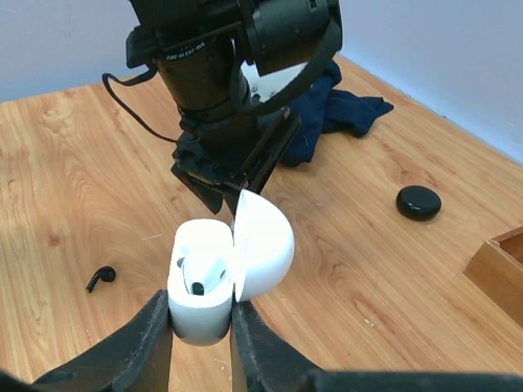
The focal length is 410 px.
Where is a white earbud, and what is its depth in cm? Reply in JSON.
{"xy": [203, 267], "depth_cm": 12.6}
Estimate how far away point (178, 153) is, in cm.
36.7
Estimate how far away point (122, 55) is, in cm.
70.3
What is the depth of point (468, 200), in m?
0.49
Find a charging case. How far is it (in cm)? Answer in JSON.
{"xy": [256, 251], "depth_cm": 12.1}
